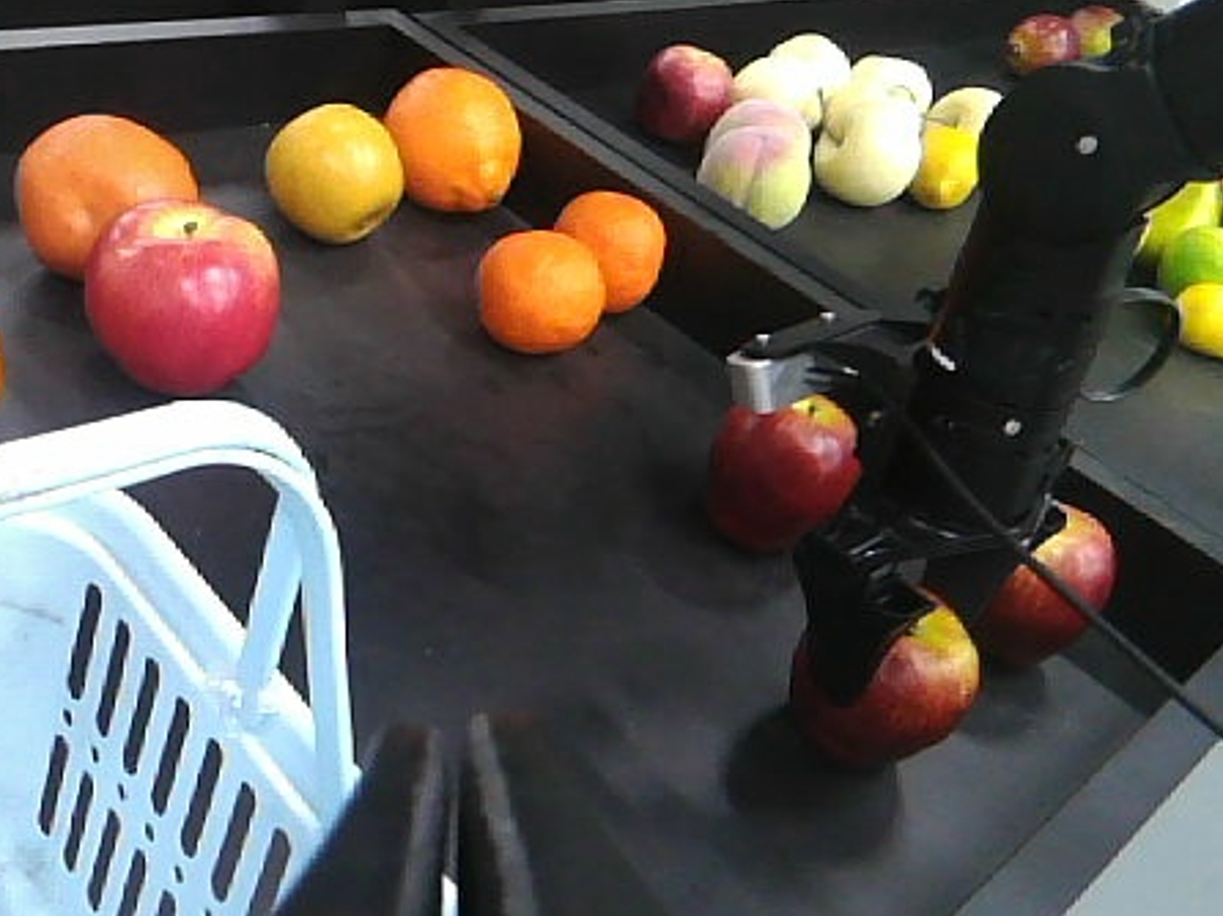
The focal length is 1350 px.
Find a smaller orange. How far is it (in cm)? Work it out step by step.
Position in the image: (538, 283)
Edge pixels: (478, 292), (604, 292)
Span in the image = 604 - 478 = 126 px
Physical span ≈ 7.3 cm
Distance from the camera = focal length × physical span / span in the image = 1350 × 7.3 / 126 = 78.2 cm
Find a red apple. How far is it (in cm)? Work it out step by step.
Position in the image: (179, 272)
Edge pixels: (86, 297), (278, 297)
Span in the image = 278 - 86 = 192 px
Physical span ≈ 9.1 cm
Distance from the camera = focal length × physical span / span in the image = 1350 × 9.1 / 192 = 64.0 cm
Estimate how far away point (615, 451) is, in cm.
74.7
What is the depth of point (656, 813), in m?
0.552
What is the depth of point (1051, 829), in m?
0.502
